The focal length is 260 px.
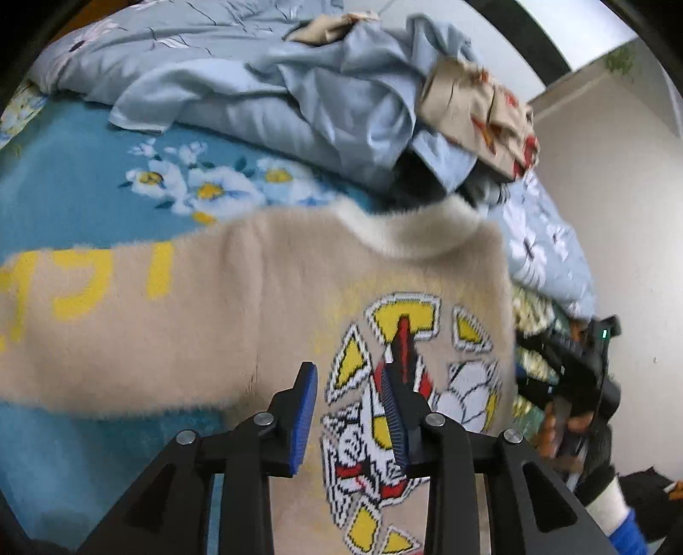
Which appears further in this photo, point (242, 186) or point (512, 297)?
point (512, 297)

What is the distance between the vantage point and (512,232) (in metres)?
0.421

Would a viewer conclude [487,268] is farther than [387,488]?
Yes

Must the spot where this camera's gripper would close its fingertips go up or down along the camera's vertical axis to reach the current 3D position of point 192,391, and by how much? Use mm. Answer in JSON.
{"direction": "down", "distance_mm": 24}

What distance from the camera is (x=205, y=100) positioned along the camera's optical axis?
180 millimetres

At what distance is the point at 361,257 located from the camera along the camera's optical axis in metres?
0.214

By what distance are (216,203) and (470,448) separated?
0.244 metres

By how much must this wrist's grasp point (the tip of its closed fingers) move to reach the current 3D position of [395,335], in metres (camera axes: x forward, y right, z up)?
(0.078, 0.041, 0.006)

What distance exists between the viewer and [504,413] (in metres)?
0.212

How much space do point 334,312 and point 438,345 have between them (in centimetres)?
9.6

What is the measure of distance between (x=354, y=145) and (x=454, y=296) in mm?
174

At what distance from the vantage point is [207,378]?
0.475ft

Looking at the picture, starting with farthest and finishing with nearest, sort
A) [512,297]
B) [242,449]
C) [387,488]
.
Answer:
1. [512,297]
2. [387,488]
3. [242,449]

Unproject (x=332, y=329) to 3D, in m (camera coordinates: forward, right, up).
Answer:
(0.192, -0.010, -0.022)

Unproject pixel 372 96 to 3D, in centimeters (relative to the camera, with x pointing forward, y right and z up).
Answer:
(20.0, 2.7, 20.1)

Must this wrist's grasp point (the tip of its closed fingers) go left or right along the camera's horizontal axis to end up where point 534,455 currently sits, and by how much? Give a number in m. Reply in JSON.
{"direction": "right", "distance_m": 0.058}

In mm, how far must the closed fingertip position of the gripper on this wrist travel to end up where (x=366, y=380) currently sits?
65

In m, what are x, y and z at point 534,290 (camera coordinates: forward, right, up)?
(0.490, 0.436, 0.022)

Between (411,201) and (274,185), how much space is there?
146 millimetres

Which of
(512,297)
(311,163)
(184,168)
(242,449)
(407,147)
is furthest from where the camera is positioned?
(512,297)

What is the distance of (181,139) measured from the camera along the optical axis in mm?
197

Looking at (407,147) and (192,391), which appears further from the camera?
(407,147)

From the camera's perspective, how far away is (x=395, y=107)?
0.663ft

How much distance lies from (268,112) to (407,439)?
0.294 m

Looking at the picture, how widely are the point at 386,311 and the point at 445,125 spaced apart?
211mm

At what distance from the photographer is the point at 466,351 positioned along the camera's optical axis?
0.713 ft

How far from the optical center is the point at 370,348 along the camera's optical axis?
0.199 m
